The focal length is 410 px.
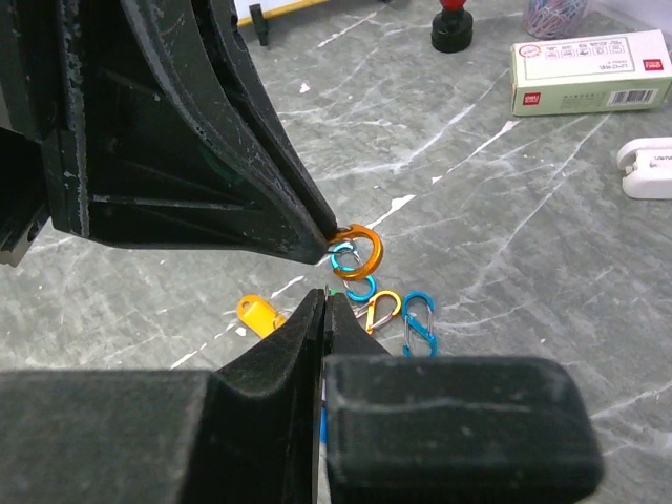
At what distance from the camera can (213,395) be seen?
0.033m

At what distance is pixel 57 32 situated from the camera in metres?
0.077

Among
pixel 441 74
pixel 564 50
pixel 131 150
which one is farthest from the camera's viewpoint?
pixel 441 74

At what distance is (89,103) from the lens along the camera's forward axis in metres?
0.089

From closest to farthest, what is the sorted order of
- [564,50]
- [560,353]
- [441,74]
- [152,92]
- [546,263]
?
[152,92]
[560,353]
[546,263]
[564,50]
[441,74]

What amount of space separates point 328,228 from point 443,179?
21.5cm

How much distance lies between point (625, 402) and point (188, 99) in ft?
0.945

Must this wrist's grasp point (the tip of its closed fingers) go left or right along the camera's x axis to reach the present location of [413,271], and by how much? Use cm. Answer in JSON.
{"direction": "right", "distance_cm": 5.6}

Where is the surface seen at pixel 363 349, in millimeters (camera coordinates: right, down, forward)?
(4, 21, 88)

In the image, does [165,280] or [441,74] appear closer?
[165,280]

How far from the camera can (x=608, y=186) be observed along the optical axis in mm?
316

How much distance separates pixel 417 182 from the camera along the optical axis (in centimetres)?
35.0

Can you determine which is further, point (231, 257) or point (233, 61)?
point (231, 257)

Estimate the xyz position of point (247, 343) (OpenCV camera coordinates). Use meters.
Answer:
(-0.073, 0.071, 0.311)

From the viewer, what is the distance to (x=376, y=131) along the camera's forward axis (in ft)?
1.263

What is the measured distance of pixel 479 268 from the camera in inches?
12.00

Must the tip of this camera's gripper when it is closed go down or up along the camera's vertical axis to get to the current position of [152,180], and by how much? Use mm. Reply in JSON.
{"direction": "up", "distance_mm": 37}

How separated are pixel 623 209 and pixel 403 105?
20.6cm

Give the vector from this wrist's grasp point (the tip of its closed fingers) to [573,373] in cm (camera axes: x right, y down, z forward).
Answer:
(15.0, 6.2, 11.1)

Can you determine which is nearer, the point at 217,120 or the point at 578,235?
the point at 217,120

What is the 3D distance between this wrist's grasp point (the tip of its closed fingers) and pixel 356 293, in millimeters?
165

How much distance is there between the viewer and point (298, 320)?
10.9cm

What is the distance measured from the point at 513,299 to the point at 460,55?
0.261 meters

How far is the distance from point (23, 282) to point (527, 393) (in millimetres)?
468

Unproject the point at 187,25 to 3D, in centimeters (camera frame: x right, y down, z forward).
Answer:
(-3.2, -4.6, 8.4)

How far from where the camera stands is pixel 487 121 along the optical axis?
1.203 feet

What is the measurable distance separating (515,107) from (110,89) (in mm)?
338
